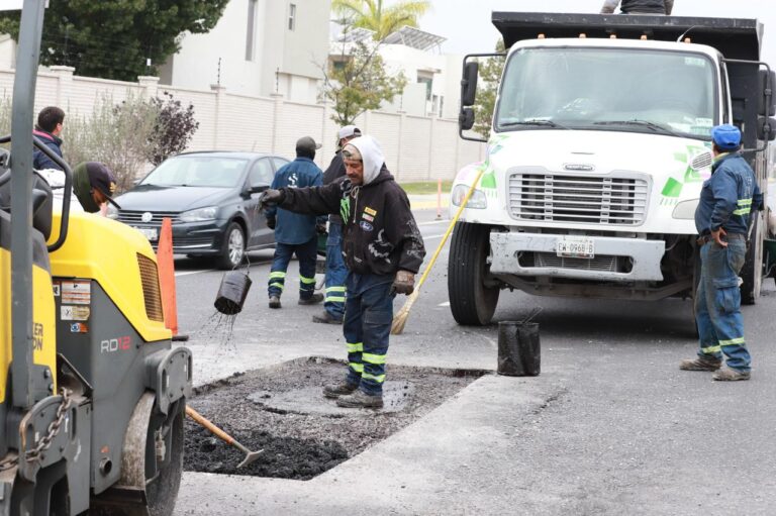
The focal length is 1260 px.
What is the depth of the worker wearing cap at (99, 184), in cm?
553.9
